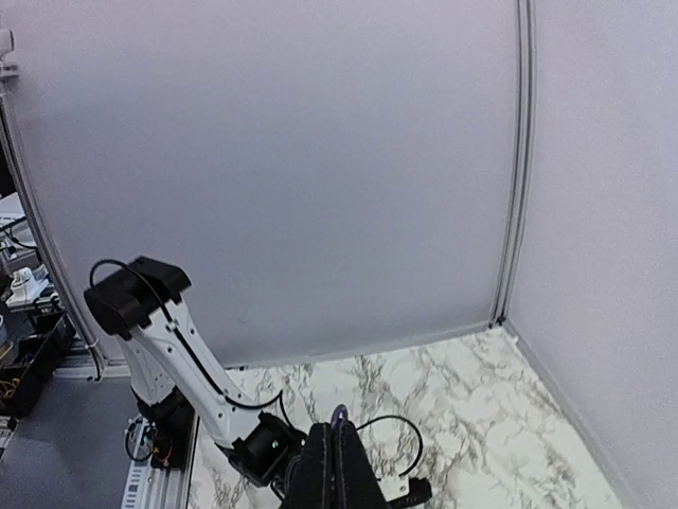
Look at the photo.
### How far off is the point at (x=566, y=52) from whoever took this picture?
487 mm

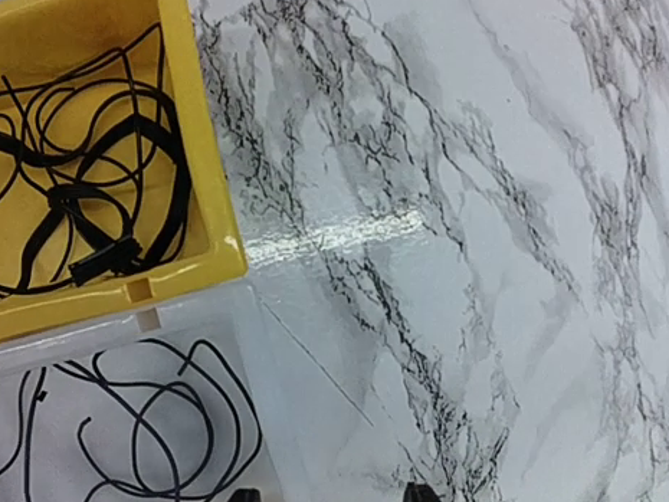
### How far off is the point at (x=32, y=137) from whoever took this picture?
190 mm

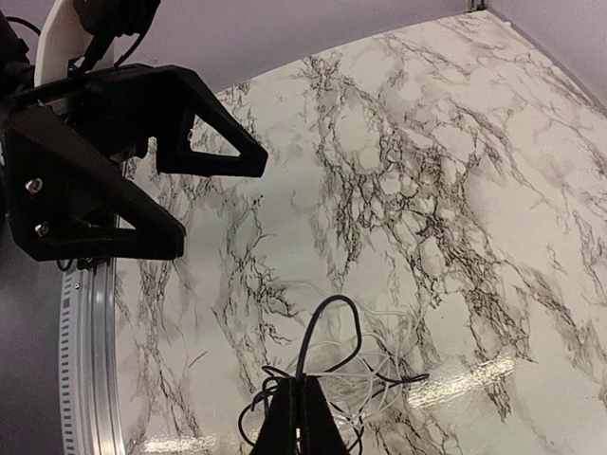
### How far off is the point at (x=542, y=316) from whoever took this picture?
226 mm

